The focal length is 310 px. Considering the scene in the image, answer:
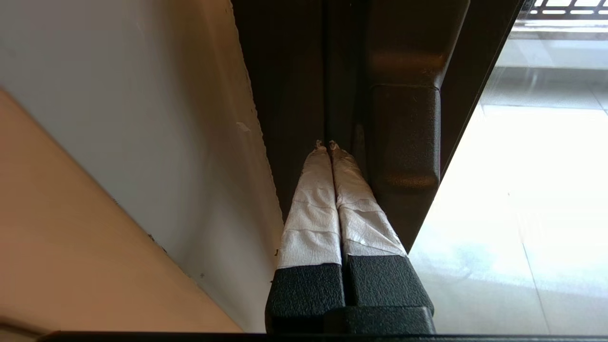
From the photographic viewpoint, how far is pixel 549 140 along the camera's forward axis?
58.37 inches

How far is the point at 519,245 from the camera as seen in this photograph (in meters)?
1.208

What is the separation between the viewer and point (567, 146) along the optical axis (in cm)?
145.9

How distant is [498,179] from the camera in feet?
4.563

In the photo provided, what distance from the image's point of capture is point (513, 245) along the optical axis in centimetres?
121.1

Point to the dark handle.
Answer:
[404, 135]

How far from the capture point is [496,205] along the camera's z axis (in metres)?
1.319
